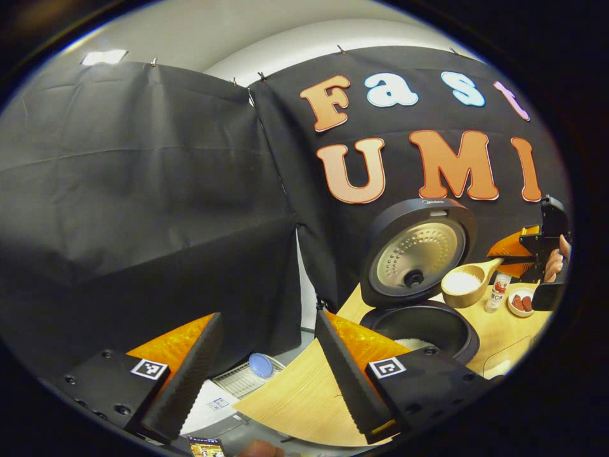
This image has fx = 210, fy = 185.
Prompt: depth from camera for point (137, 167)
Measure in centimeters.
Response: 41.0cm.

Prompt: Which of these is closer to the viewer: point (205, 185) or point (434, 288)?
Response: Point (434, 288).

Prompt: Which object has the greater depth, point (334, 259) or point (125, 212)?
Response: Point (334, 259).

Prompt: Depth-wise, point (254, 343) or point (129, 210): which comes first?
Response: Point (129, 210).

